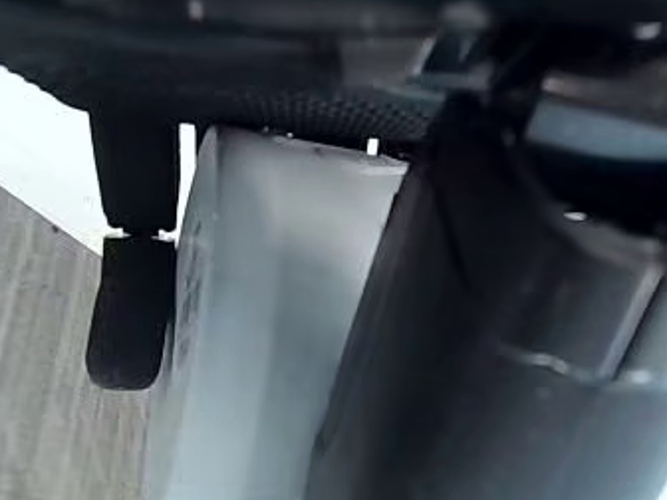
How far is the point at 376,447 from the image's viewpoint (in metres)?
0.060

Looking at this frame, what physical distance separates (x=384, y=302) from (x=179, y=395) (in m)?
0.042

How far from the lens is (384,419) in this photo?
5.9cm

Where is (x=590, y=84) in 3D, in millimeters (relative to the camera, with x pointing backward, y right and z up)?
(-51, 21, 14)

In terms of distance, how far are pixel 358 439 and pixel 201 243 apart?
4.1cm

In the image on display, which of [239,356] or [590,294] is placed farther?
[239,356]

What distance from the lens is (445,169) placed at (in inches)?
2.19

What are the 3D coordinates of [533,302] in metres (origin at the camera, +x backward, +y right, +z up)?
(-0.048, 0.016, -0.004)

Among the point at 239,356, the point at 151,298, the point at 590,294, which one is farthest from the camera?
the point at 151,298

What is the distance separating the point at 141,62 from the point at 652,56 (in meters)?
0.045

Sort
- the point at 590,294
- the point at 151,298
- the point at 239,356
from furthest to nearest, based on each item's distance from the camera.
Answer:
the point at 151,298, the point at 239,356, the point at 590,294

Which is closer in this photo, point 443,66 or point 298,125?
point 443,66

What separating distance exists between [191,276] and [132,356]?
0.044 meters

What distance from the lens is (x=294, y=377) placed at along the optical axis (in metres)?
0.082

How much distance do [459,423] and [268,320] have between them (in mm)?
36

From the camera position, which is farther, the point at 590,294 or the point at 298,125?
the point at 298,125

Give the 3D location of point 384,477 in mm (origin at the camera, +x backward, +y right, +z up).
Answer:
(-60, 5, -23)

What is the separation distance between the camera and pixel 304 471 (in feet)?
0.274

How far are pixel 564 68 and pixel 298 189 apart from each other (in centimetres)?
4.7

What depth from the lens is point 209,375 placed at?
0.081 metres

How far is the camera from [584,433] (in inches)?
2.03

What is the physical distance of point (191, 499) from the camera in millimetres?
85

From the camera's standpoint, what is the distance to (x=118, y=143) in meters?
0.124
